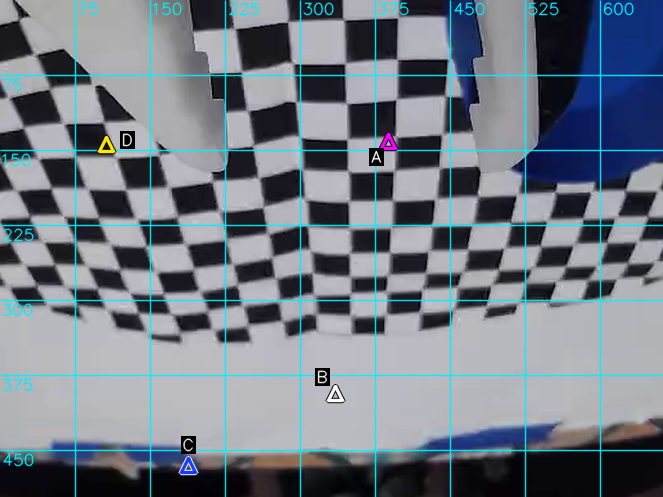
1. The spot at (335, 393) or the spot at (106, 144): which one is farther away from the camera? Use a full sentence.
When the spot at (335, 393) and the spot at (106, 144) are compared by camera distance, the farther is the spot at (335, 393).
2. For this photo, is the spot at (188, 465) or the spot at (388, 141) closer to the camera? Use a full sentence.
Of the spot at (188, 465) and the spot at (388, 141), the shallower in depth is the spot at (388, 141).
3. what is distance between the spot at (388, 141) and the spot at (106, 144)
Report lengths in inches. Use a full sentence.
The Euclidean distance from the spot at (388, 141) to the spot at (106, 144) measures 4.7 inches.
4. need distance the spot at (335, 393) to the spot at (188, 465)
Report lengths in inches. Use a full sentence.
The spot at (335, 393) and the spot at (188, 465) sit about 7.6 inches from each other.
